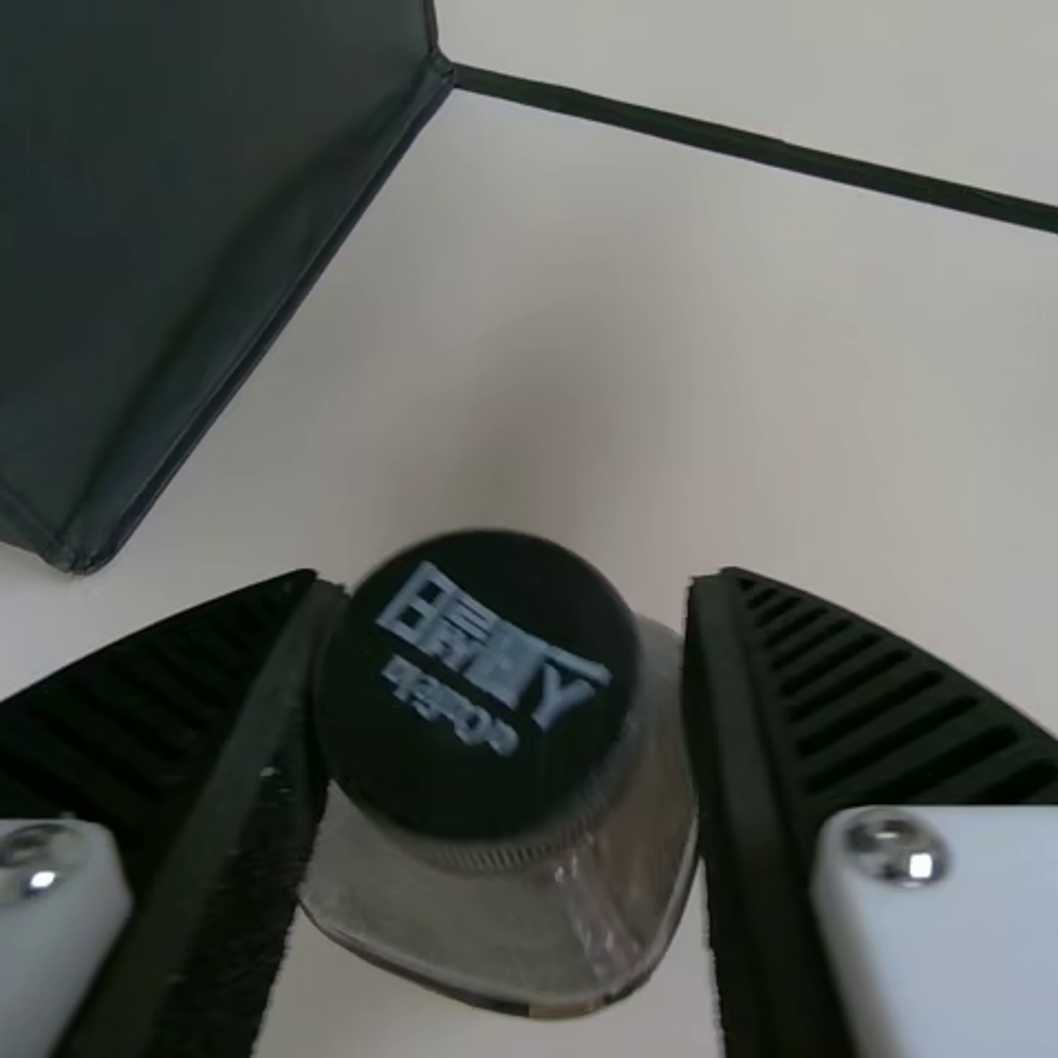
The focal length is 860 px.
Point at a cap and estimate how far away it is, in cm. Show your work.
Location: (477, 671)
Endpoints: (409, 830), (544, 540)
Size in pixels = √((544 - 409)² + (830 - 540)²) = 320 px
Actual size ≈ 3.8 cm
Distance from the camera = focal length · actual size / size in pixels = 860 · 3.8 / 320 = 10.2 cm
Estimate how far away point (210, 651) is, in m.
0.10
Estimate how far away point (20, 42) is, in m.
0.20
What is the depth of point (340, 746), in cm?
9.8
